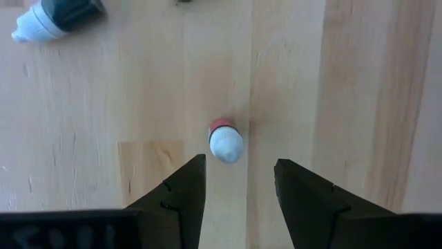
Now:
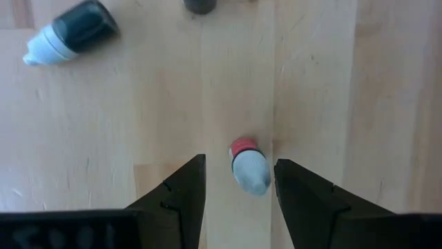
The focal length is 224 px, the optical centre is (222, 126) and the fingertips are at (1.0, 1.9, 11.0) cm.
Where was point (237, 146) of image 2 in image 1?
[215, 123]
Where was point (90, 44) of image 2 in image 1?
[78, 24]
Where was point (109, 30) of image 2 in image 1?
[96, 11]
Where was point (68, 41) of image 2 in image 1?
[57, 20]
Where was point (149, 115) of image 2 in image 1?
[134, 95]
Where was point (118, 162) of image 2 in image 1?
[103, 139]
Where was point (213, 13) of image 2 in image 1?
[196, 1]
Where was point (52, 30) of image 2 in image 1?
[41, 8]
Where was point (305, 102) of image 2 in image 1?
[279, 87]
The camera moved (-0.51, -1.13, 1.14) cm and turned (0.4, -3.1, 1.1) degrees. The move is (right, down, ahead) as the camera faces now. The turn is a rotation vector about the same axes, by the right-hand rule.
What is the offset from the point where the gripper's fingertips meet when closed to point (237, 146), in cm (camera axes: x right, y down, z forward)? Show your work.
In image 1: (215, 123)
Lens distortion: small
Without the rotation = (215, 123) rotated by (-0.4, 3.1, -1.1) degrees = (227, 125)
Shift in y = 125 - 146 = -21 px
Pixels from centre = 125 - 126 = -1 px
Depth = (focal length * move down - pixels from centre * move ahead) / shift = (224 * (-1.13) - (-1) * 1.14) / (-21) = (-253.12 - (-1.14)) / (-21) = -251.98 / (-21) = 12.0 cm
Right of the camera = (x - centre x) * depth / focal length = (237 - 222) * 12.0 / 224 = 0.8 cm
Down from the camera = (y - centre y) * depth / focal length = (146 - 126) * 12.0 / 224 = 1.1 cm
Offset = (right, down, depth) - fingertips = (0.8, 1.1, 12.0) - (1.0, 1.9, 11.0) = (-0.2, -0.8, 1.0) cm
Would closing now pinch that exact spot? maybe
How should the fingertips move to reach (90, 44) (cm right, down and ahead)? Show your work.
In image 1: (78, 24)
Lens distortion: small, but the shift is too small to rely on once the turn is undone
Depth by eye ~ 11.3 cm
Right of the camera ~ -6.8 cm
Down from the camera ~ -4.2 cm
Offset = (right, down, depth) - fingertips = (-6.8, -4.2, 11.3) - (1.0, 1.9, 11.0) = (-7.8, -6.1, 0.3) cm
Would closing now pinch that exact spot? no
